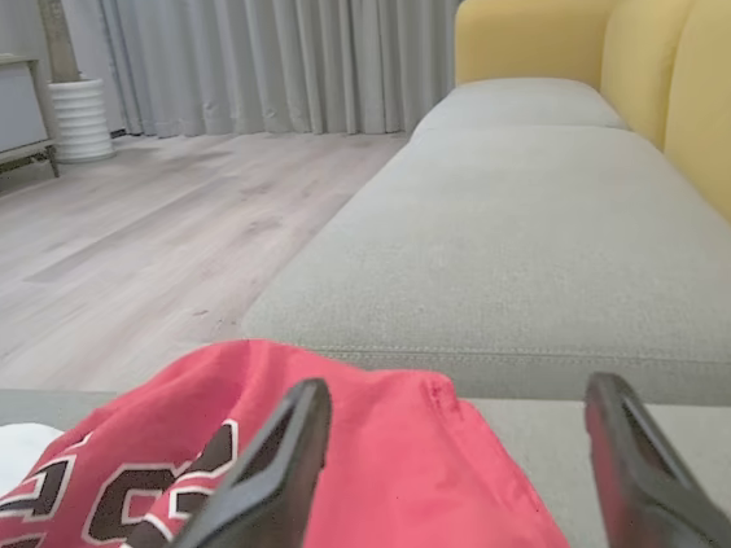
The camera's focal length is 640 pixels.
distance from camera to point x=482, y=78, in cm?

Maybe 268.7 cm.

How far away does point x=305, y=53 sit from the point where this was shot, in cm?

361.2 cm.

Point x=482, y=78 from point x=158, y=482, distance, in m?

Roughly 2.616 m.

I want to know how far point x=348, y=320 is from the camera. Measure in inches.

Estimated at 22.8 in.

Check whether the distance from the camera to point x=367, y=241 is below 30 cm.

nope

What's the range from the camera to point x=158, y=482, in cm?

Roughly 29.9 cm.

